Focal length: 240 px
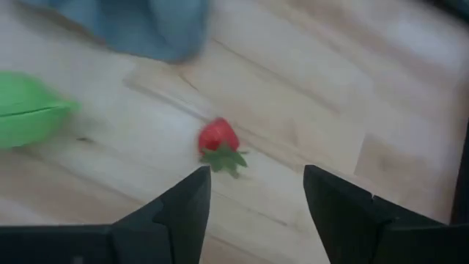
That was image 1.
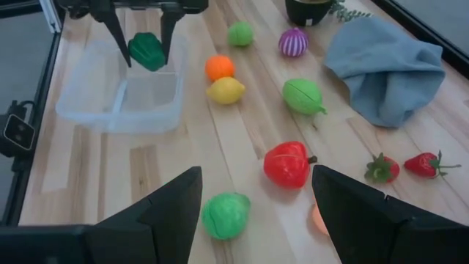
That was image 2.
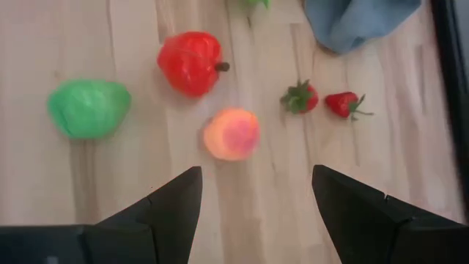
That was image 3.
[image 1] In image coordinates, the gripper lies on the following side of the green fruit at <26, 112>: right.
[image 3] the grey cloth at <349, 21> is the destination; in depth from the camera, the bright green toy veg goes farther
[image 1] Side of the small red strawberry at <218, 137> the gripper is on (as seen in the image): right
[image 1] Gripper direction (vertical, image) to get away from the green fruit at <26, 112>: down.
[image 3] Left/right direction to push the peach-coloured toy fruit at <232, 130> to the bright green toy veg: left.
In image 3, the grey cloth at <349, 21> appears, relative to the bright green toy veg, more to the right.
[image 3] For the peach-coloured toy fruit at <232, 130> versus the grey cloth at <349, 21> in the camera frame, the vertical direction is down.
